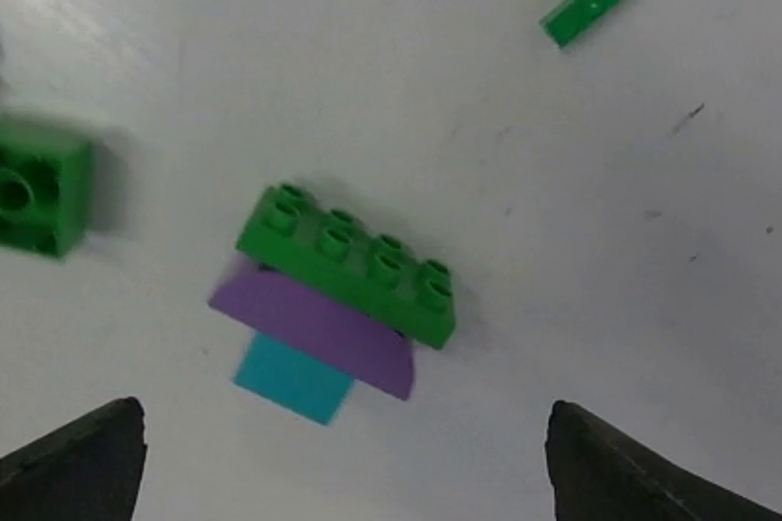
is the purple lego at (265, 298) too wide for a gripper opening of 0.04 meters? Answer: nope
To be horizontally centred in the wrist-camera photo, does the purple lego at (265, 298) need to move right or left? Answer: right
